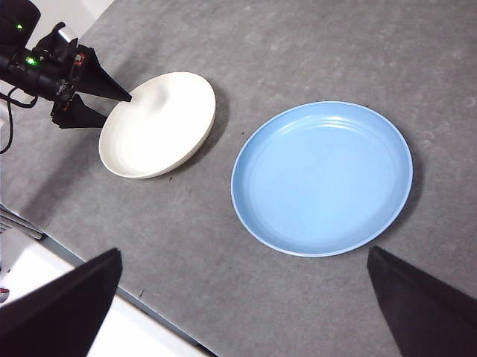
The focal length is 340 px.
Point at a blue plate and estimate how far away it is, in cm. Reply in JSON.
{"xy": [323, 178], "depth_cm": 38.9}
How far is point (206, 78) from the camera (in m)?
0.56
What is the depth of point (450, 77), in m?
0.40
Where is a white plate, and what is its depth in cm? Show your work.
Position in the image: (156, 126)
Endpoints: (109, 170), (208, 82)
Span in pixels = √((208 − 109)² + (170 − 82)²) = 132 px
Physical span ≈ 19.8 cm
Distance from the camera = focal length × physical span ÷ span in pixels = 340 × 19.8 ÷ 132 = 51.0 cm
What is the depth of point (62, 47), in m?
0.45
